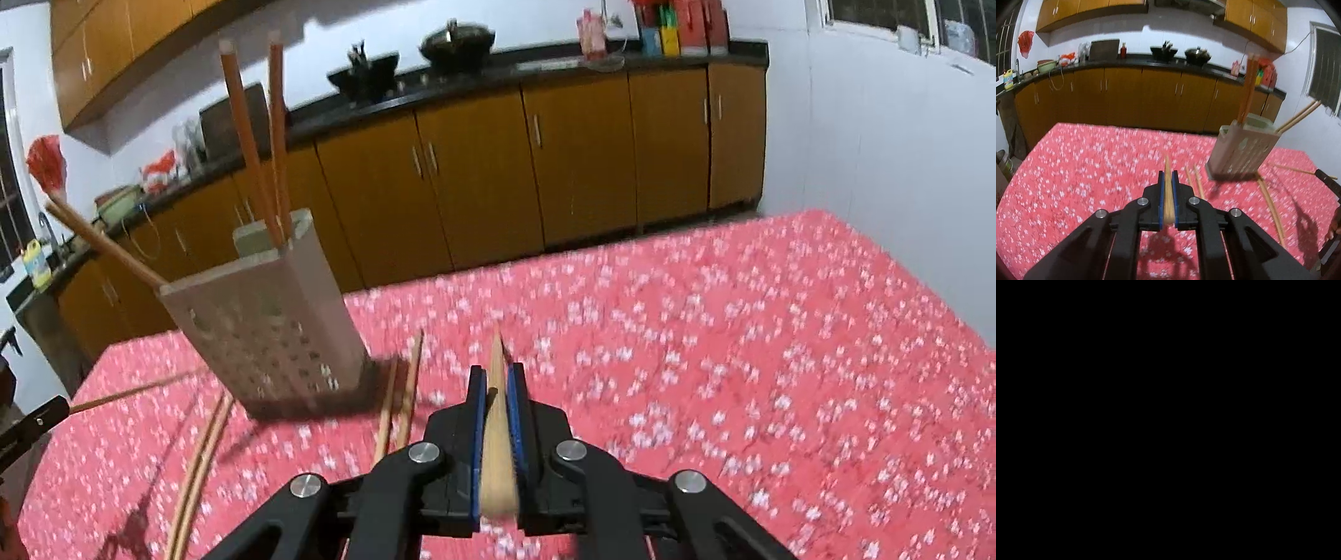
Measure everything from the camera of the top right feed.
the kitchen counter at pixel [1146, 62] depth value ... 4.0 ft
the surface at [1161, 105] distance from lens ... 4.4 ft
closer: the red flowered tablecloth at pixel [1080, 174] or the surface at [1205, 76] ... the red flowered tablecloth at pixel [1080, 174]
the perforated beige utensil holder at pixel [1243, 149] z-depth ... 0.7 ft
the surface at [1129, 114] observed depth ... 4.5 ft
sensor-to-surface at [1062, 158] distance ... 0.8 ft
